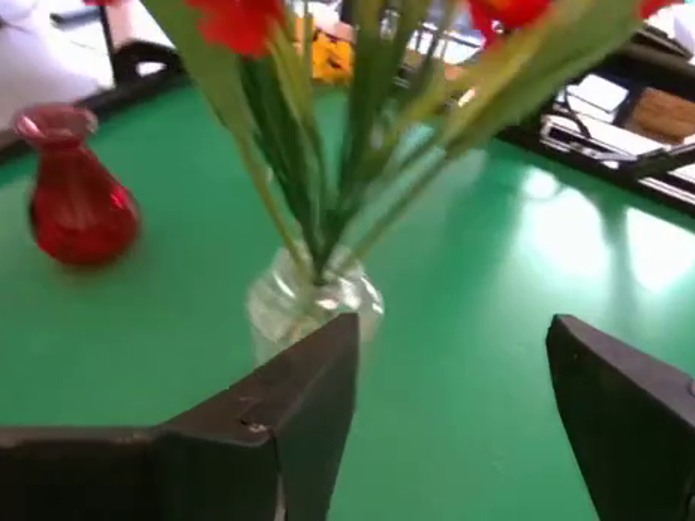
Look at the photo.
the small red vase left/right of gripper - Left.
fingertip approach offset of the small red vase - 21 cm.
